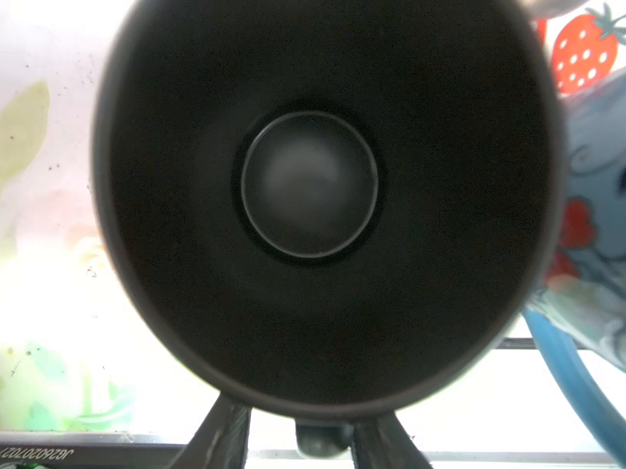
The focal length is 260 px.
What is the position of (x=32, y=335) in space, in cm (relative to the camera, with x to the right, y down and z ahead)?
(-16.5, 5.6, 14.9)

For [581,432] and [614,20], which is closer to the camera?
[614,20]

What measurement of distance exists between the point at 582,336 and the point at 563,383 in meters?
0.059

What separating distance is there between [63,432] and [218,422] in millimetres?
172

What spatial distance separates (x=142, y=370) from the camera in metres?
0.156

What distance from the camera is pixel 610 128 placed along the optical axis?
0.058 m

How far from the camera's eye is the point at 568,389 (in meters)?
0.109

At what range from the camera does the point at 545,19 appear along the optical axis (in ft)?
0.430

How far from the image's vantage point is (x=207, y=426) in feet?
0.216

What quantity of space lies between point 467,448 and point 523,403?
44 millimetres

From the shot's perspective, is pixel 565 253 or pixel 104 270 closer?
pixel 565 253

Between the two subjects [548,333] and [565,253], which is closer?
[565,253]

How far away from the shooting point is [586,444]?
17.8 centimetres

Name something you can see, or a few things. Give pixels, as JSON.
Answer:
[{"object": "black mug", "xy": [308, 183]}]

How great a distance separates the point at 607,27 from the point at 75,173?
282mm

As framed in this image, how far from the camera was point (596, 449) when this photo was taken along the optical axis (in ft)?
0.591

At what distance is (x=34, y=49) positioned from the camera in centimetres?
12.5

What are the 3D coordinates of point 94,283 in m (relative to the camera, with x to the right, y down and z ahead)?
(-0.125, 0.026, 0.146)
